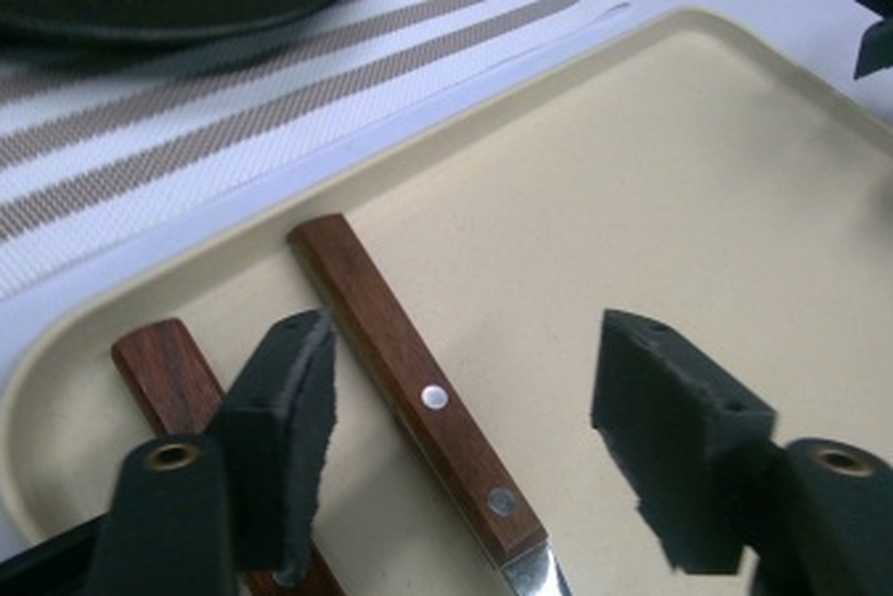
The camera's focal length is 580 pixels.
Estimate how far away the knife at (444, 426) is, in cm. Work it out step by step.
Real size ≈ 1.3 cm
Endpoints: (418, 444), (467, 412)
Size in pixels = √((467 − 418)² + (444 − 412)²) = 59 px
Depth = focal length × real size ÷ size in pixels = 580 × 1.3 ÷ 59 = 12.8 cm
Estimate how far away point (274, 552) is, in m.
0.07
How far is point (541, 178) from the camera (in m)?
0.21
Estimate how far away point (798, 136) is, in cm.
28.8
